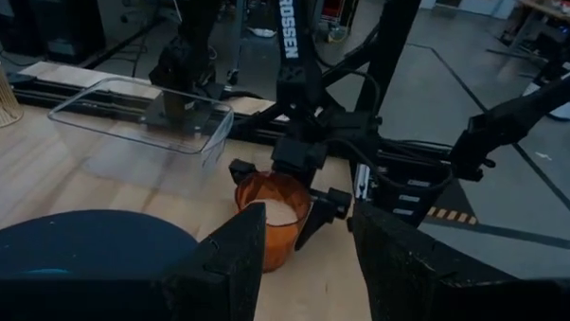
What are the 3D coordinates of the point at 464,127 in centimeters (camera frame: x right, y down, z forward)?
(165.8, -30.6, 281.3)

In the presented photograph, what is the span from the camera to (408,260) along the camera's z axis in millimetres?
68

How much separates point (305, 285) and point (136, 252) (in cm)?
22.6

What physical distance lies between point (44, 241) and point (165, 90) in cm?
30.8

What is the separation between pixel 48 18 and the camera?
93.81 inches

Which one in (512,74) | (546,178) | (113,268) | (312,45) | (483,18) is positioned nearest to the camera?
(113,268)

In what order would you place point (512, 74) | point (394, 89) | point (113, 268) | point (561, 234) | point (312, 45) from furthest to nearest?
point (512, 74), point (394, 89), point (561, 234), point (312, 45), point (113, 268)

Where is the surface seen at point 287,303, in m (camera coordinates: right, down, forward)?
(0.003, 0.179, 0.380)

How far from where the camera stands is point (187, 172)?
45.9cm

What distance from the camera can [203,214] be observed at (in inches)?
18.45

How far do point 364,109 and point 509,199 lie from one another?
6.674 feet

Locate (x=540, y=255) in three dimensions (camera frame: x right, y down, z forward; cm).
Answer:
(141.8, 52.6, 167.3)

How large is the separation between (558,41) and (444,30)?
1831 millimetres

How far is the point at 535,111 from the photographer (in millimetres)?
536

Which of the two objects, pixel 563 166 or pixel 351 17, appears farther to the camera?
pixel 351 17

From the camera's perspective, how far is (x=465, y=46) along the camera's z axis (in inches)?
193.38

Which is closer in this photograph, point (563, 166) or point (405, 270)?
point (405, 270)

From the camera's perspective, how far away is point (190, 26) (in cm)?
49.5

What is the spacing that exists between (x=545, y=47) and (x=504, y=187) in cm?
316.5

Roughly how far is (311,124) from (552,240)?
2.100m

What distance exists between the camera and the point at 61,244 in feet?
1.280

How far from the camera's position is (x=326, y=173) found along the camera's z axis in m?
0.593

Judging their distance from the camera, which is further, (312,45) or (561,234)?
(561,234)
